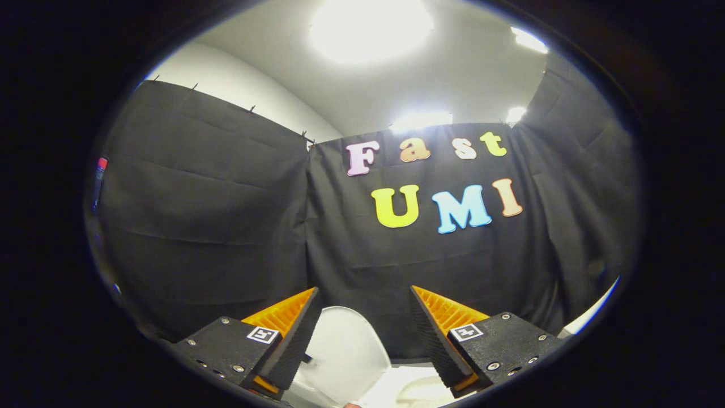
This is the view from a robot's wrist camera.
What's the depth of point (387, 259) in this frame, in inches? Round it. 45 in
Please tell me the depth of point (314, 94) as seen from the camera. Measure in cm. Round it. 224 cm
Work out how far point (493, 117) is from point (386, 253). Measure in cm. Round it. 380 cm
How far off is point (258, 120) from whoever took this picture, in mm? 1102 mm
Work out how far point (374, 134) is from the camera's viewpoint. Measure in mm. 1576 mm
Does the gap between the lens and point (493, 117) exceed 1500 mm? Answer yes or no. Yes
